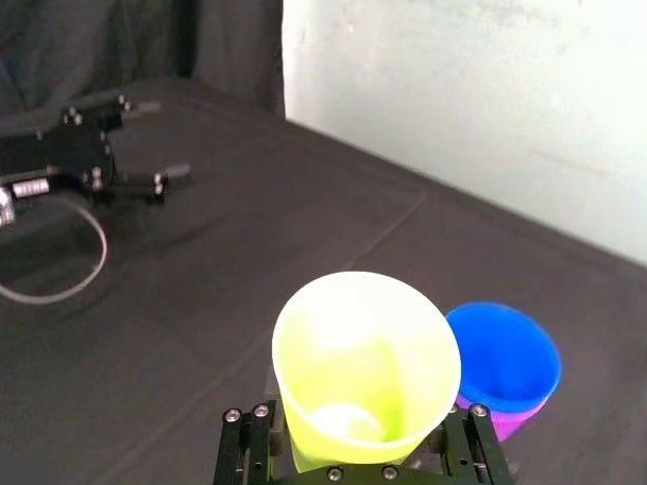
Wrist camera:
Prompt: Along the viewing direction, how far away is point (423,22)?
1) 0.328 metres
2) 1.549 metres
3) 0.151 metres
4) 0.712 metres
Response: 4

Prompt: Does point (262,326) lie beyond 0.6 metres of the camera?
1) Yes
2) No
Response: 2

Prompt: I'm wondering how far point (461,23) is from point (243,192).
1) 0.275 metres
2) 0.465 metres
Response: 2

